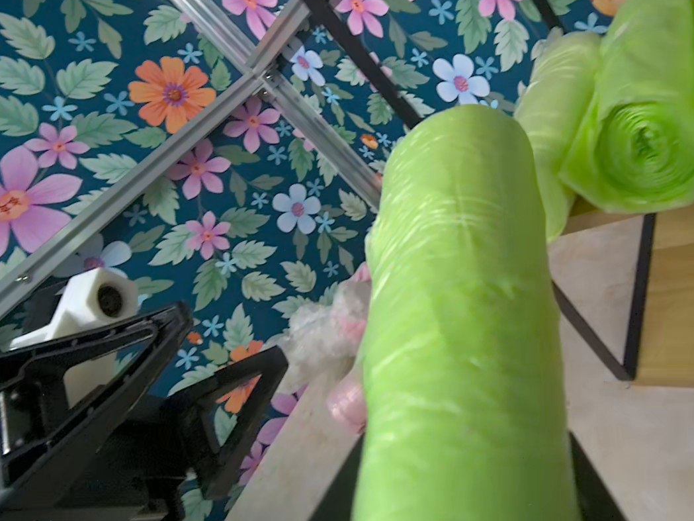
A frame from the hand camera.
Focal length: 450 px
Prompt: Which is closer to the camera if you compare pixel (616, 77) and pixel (72, 482)?
Response: Pixel (616, 77).

Prompt: Based on this photo, what's the distance between pixel (616, 77) and pixel (304, 474) in cm?
Response: 57.8 centimeters.

Prompt: what is distance of pixel (621, 310) to the camera
(in cm)
Response: 37.0 centimeters.

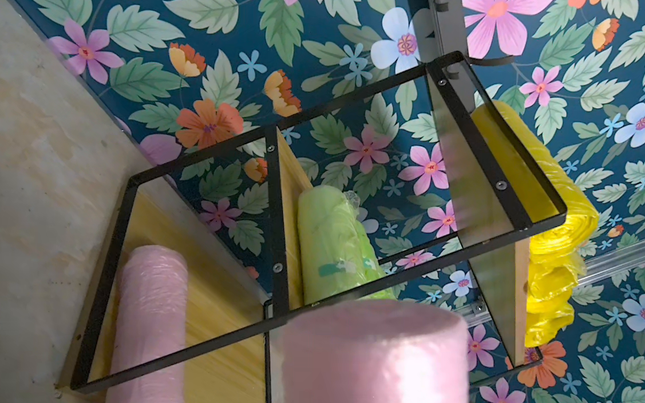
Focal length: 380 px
Prompt: Which is closer to the camera if you compare pixel (148, 109) and pixel (506, 169)?
Response: Pixel (506, 169).

Prompt: Based on this photo, what's the distance between pixel (301, 217) and pixel (31, 22) in cm?
Response: 32.3 centimeters.

Prompt: what is distance of pixel (301, 217) to the camera
(in cm)
Response: 34.8 centimeters.

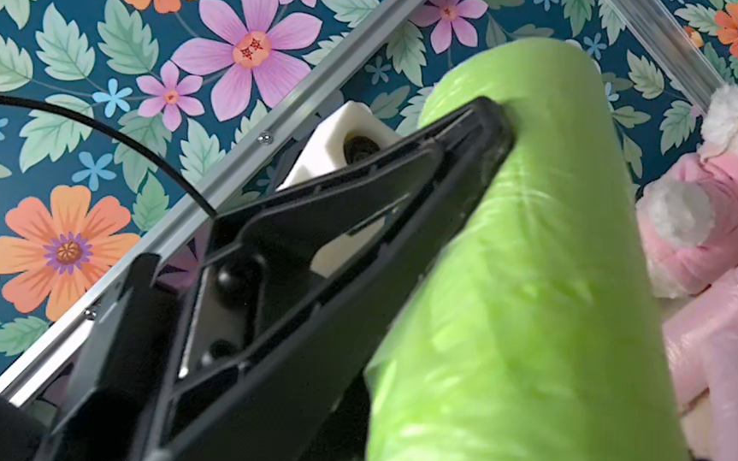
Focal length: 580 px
Prompt: Which is closer to the camera if you compare pixel (535, 288) and pixel (613, 73)?
Response: Pixel (535, 288).

Prompt: Based on this photo, what's the distance between pixel (519, 389) and pixel (613, 73) in cm?
Response: 70.2 centimeters.

Prompt: what is distance of pixel (209, 2) to the camera
(in cm)
Response: 65.0 centimeters.

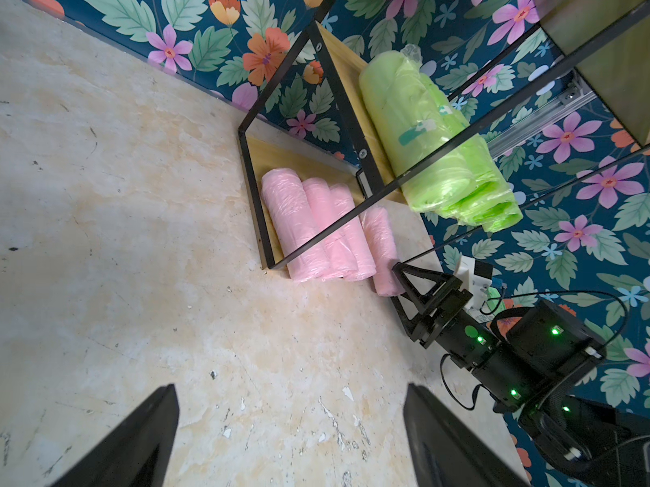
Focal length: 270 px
Prompt: Which is closer to the camera if you compare pixel (542, 382) and pixel (83, 244)?
Response: Pixel (83, 244).

Prompt: Based on this photo, what's the distance between pixel (167, 34) and pixel (238, 184) in cm?
Response: 21.3 centimeters.

Prompt: what is distance of pixel (7, 173) to the camera
(in cm)
Response: 19.0 centimeters.

